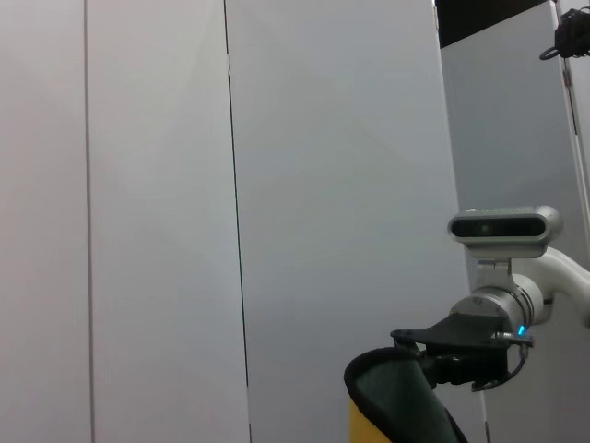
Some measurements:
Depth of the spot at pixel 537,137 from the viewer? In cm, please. 135
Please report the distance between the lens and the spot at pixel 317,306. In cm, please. 95
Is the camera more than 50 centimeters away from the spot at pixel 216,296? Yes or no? Yes
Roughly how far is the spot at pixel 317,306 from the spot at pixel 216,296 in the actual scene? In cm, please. 17
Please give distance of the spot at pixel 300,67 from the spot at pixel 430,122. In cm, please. 26
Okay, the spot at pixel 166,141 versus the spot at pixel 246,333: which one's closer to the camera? spot at pixel 166,141
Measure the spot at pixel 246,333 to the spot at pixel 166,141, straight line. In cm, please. 36
